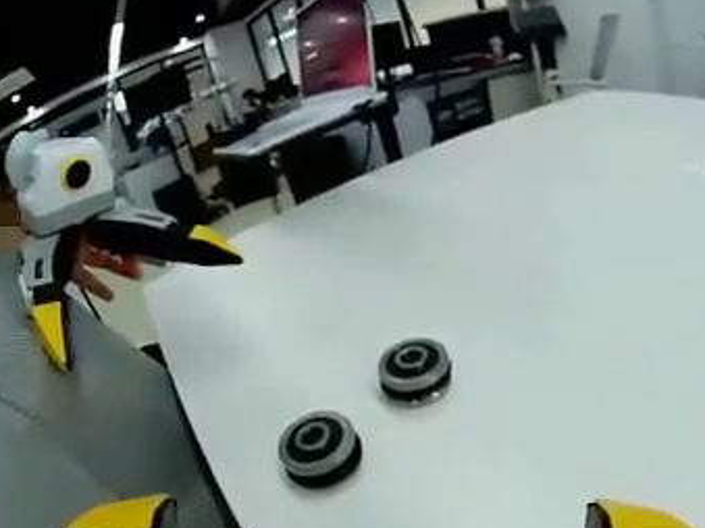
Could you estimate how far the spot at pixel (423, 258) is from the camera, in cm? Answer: 37.5
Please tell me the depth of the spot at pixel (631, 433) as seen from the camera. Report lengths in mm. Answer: 166
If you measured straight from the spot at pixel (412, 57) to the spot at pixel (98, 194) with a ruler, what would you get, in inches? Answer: 95.3
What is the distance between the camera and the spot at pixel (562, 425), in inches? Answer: 7.3
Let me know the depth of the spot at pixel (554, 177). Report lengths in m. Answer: 0.452
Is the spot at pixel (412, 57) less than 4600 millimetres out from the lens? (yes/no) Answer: yes
